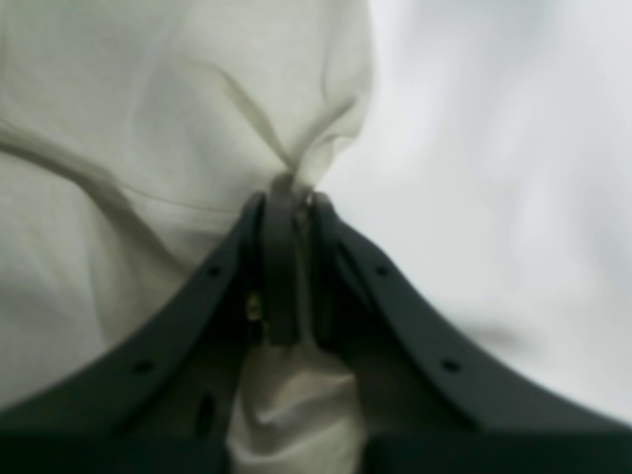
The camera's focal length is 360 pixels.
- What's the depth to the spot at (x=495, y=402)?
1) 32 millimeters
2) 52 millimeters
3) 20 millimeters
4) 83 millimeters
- 2) 52 millimeters
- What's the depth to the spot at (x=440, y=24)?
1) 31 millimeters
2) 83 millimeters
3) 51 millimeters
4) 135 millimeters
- 4) 135 millimeters
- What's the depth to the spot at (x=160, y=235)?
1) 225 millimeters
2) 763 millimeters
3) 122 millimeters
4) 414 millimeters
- 3) 122 millimeters
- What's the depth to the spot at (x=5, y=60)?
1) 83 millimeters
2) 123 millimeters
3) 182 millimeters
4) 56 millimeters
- 2) 123 millimeters
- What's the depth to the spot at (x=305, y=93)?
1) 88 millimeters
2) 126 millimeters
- 2) 126 millimeters
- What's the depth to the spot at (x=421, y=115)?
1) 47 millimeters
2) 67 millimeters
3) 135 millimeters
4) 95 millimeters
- 3) 135 millimeters
